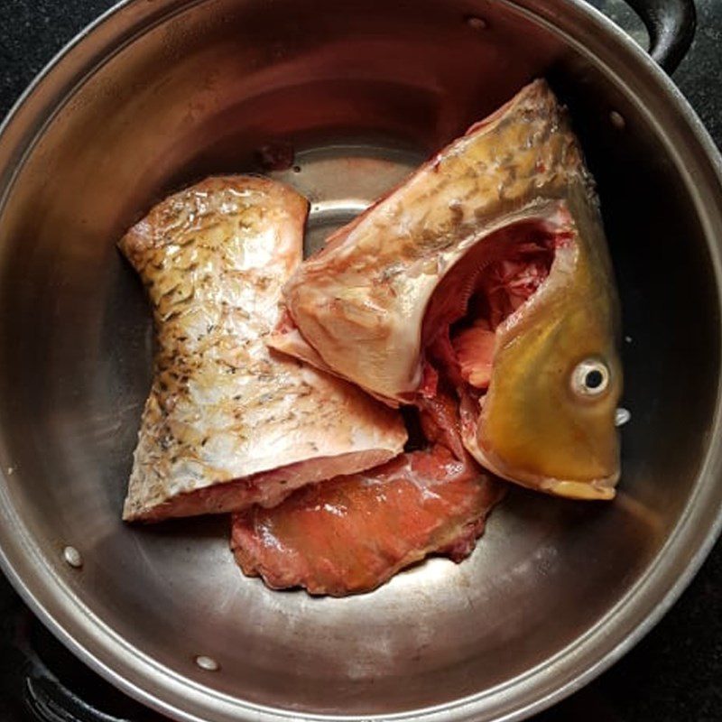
The camera is separated from the spot at pixel (x=357, y=23) by twenty-eight inches.
The range from the camera to the fish fillet at (x=230, y=365) is twenty-eight inches.
The real-world distance between the spot at pixel (x=630, y=145) and the fish fillet at (x=230, y=365) is approximately seven inches.
The camera sees the spot at pixel (x=515, y=512) at a depth of thirty inches.
Seen from the camera, the spot at pixel (x=598, y=83) lies at a depth of twenty-seven inches.
The spot at pixel (x=630, y=145) lies at roughly twenty-seven inches from the camera.
